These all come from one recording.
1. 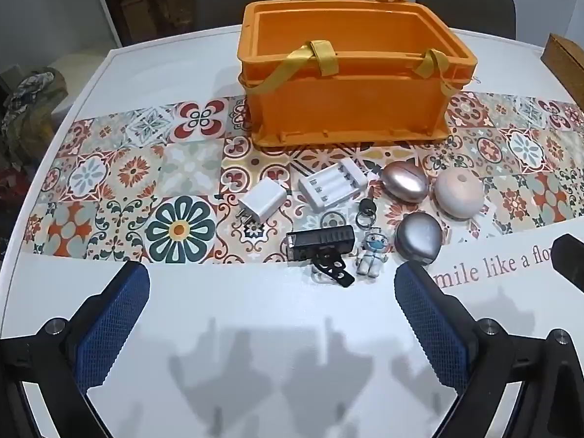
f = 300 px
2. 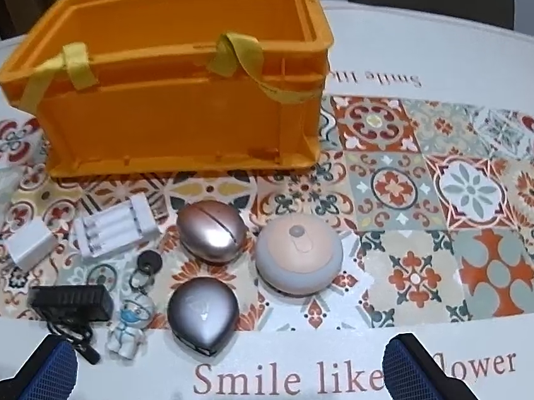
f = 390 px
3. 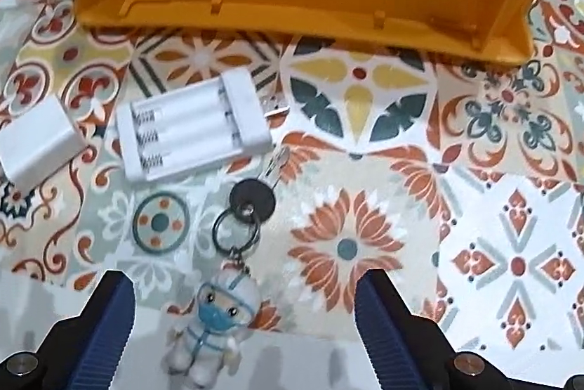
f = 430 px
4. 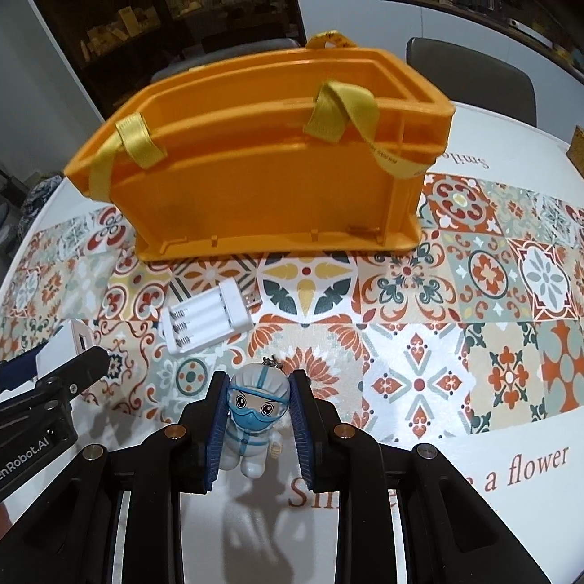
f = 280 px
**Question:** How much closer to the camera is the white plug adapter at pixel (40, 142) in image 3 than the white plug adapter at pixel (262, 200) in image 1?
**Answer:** 12.9 cm

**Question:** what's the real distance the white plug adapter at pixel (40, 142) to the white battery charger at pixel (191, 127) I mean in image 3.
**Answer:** about 8.2 cm

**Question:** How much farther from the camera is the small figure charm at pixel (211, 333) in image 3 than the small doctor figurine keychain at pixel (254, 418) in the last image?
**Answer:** 7.2 cm

